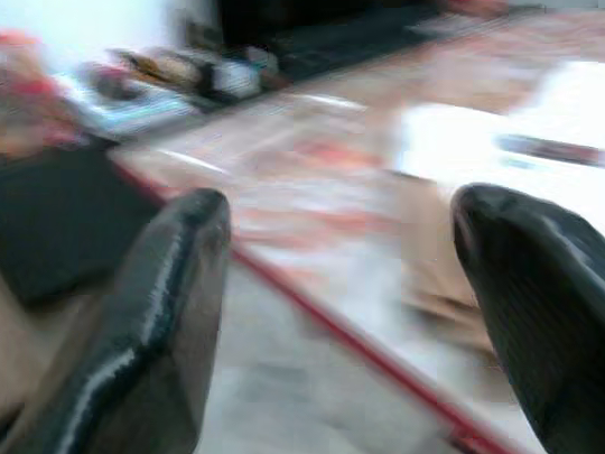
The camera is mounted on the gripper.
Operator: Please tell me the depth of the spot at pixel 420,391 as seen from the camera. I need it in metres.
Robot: 0.182 m
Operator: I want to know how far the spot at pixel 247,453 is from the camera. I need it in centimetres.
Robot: 91.9 cm
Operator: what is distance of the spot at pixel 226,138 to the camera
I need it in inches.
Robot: 18.6 in
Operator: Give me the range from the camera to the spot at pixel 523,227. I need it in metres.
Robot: 0.072 m
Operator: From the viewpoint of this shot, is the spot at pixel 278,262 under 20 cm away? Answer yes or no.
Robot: no
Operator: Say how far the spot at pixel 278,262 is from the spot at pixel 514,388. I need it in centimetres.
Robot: 19.6 cm
